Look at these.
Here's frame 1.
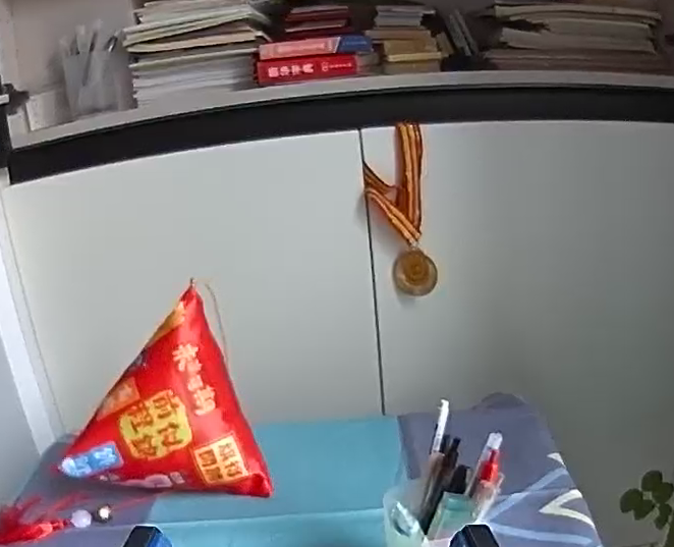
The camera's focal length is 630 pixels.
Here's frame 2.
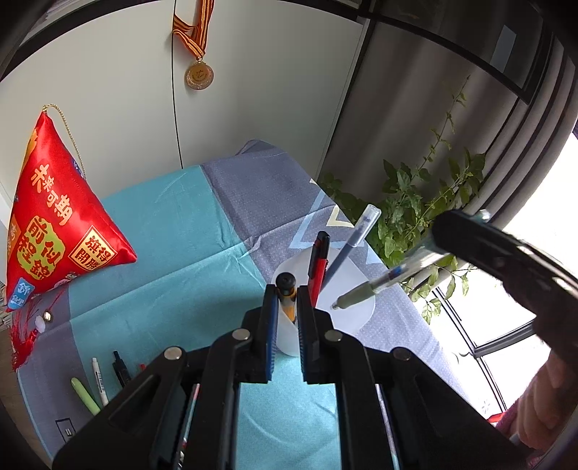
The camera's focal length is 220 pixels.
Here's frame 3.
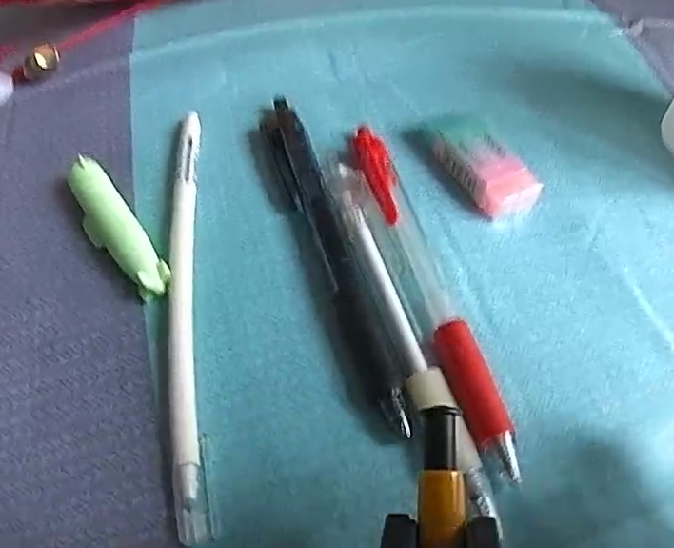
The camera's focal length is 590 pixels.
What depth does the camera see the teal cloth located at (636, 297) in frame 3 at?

Approximately 18 cm

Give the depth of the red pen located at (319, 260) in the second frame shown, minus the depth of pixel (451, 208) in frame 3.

-4 cm

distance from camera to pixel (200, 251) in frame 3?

Approximately 19 cm

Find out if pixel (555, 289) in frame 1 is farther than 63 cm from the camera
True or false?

True

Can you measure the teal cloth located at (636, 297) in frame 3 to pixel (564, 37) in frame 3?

Approximately 16 cm

